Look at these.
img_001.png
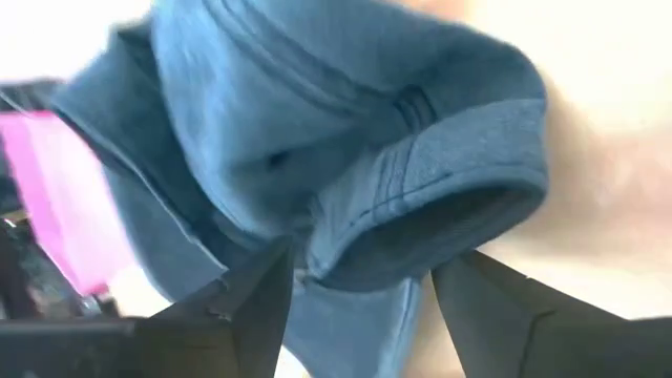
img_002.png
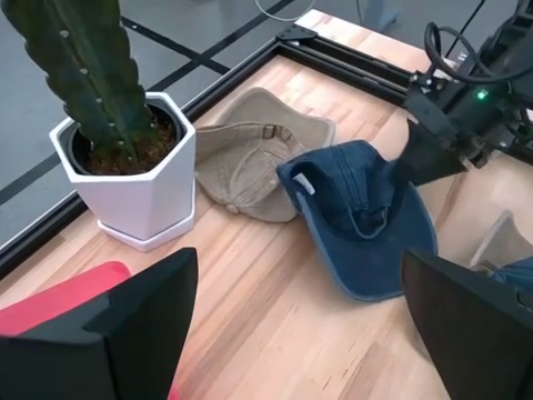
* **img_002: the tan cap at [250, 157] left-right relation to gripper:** Left.
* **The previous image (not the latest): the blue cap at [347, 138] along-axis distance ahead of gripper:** 12 mm.
